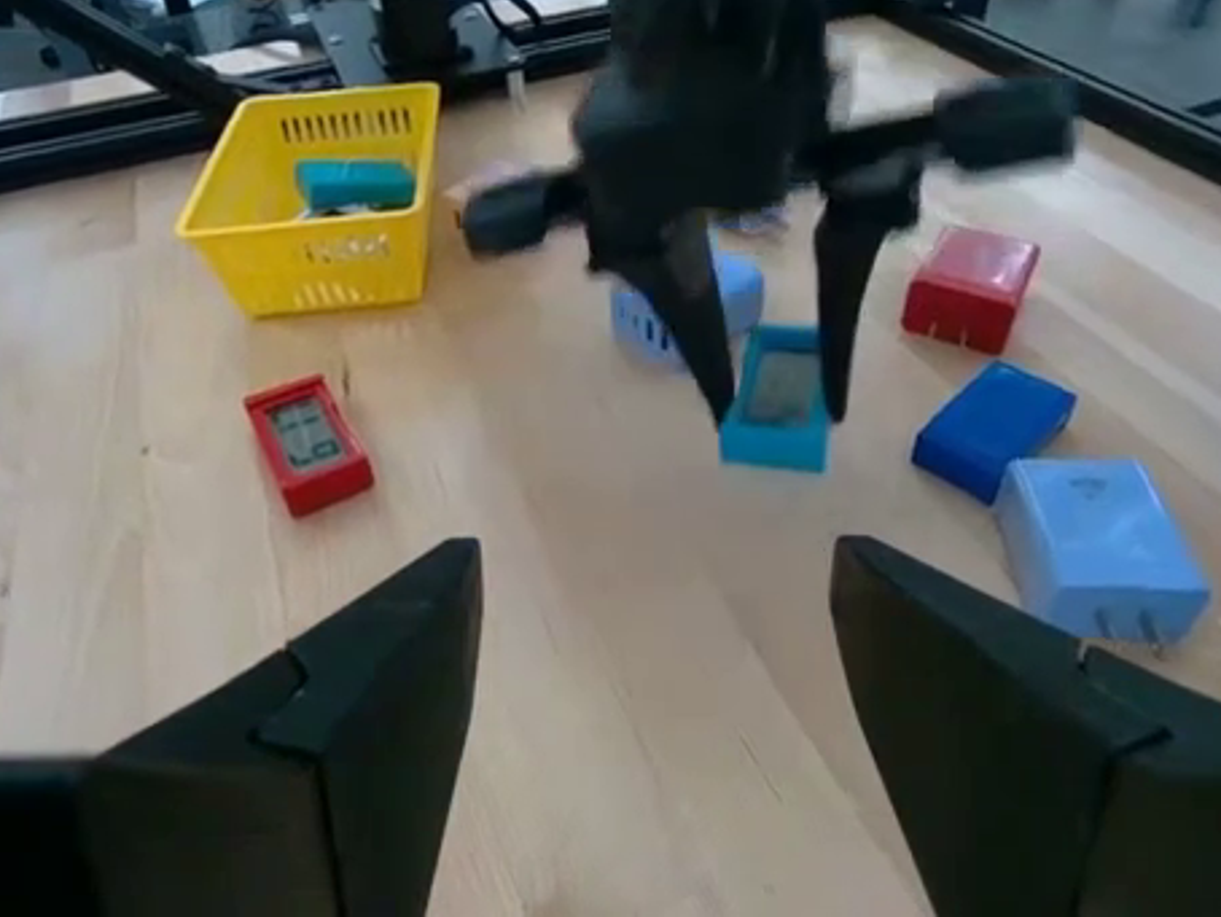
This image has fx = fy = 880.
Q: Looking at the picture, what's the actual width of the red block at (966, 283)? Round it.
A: 4 cm.
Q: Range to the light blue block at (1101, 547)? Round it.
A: 27 cm.
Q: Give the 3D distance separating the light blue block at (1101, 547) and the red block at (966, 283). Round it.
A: 15 cm.
